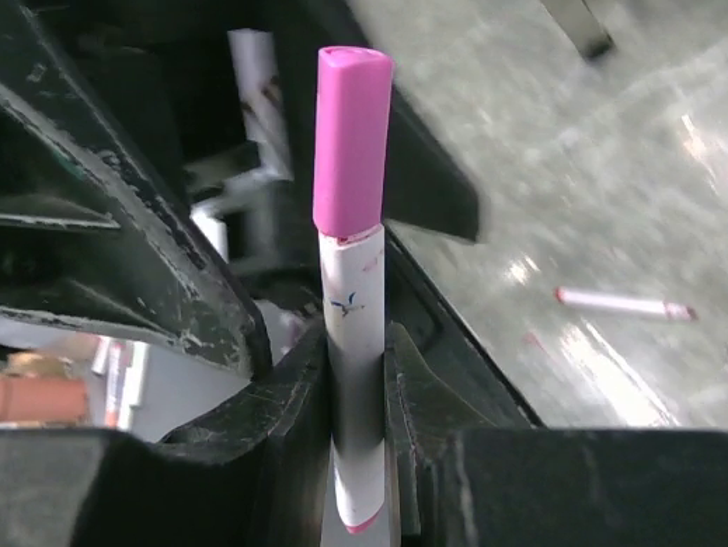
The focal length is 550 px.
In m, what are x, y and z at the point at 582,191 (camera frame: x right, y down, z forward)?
(0.155, -0.058, 0.385)

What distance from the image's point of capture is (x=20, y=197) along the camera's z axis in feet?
0.409

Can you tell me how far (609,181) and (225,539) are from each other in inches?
14.84

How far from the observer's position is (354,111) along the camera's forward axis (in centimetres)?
9.2

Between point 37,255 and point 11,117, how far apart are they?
3.2 centimetres

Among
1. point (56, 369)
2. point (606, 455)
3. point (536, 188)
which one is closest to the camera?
point (606, 455)

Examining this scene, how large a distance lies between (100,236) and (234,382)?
51.7 centimetres

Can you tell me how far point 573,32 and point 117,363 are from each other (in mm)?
690

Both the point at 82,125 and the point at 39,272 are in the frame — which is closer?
the point at 82,125

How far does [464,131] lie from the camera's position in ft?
1.509

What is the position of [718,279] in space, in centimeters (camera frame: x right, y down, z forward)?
(21.2, 0.4, 32.1)

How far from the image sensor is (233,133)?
0.180m

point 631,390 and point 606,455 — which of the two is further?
point 631,390

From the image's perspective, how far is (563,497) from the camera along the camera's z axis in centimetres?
3.1

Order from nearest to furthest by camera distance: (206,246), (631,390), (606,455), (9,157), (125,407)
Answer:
(606,455), (206,246), (9,157), (631,390), (125,407)

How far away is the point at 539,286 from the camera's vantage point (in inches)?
15.55

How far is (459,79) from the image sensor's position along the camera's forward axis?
472 millimetres

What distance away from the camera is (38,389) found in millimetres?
807

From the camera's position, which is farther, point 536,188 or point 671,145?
point 536,188

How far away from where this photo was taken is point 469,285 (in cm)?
43.5

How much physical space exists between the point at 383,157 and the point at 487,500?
0.077m

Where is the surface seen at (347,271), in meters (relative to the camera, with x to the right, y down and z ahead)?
(-0.003, 0.000, 0.109)

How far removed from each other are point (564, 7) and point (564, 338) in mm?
219
